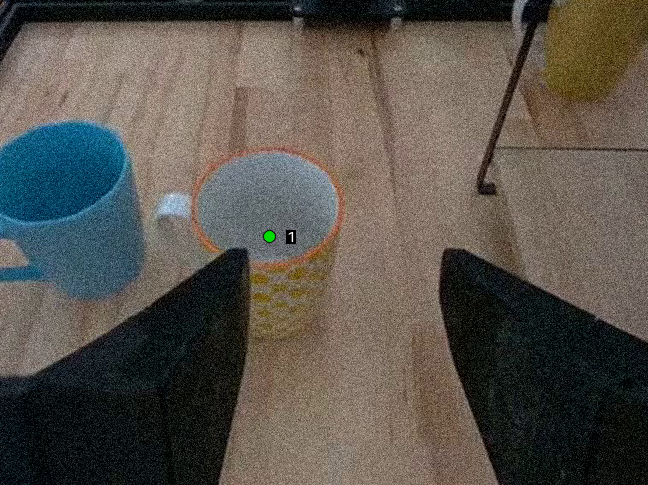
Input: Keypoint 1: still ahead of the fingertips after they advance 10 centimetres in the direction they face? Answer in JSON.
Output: {"result": true}
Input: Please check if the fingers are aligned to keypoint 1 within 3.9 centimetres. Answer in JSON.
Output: {"result": false}
